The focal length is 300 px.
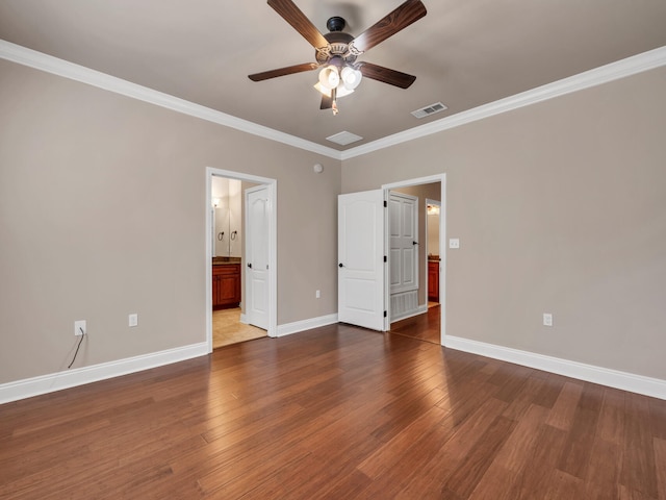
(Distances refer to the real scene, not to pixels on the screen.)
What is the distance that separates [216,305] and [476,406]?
200 inches

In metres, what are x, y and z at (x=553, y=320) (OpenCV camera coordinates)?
(2.23, 0.71, 3.06)

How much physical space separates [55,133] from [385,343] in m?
4.08

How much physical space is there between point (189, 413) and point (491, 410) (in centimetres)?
232

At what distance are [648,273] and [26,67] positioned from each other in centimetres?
556

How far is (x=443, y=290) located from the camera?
12.7 feet

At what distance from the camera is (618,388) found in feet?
8.80

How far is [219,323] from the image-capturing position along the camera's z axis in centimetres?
505

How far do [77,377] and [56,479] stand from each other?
1.38 meters

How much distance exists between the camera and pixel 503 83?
301 cm

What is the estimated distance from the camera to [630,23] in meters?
2.19

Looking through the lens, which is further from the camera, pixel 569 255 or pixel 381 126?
pixel 381 126

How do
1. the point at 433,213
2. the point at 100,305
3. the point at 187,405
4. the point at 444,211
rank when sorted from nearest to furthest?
1. the point at 187,405
2. the point at 100,305
3. the point at 444,211
4. the point at 433,213

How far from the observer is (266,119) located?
384cm

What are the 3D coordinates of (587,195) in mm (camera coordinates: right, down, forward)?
(2424, -521, 2887)

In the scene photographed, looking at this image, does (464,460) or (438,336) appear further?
(438,336)

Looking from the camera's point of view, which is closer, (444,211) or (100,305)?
(100,305)

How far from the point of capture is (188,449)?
74.8 inches

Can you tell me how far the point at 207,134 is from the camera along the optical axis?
11.9 feet

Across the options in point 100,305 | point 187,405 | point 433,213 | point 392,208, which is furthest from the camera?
point 433,213

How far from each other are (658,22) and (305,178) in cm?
376

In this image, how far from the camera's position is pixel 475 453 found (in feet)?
6.05

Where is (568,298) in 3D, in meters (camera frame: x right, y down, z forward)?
(2.32, 0.48, 2.98)
